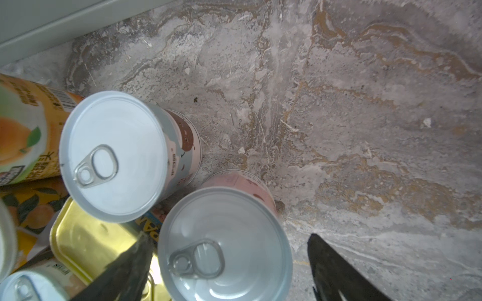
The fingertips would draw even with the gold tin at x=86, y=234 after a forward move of 2.3 centimetres.
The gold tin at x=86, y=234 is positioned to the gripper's left.
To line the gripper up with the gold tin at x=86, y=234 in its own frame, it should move 10.4 centimetres left and 2.2 centimetres down.
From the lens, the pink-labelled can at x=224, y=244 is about 9.5 centimetres away.
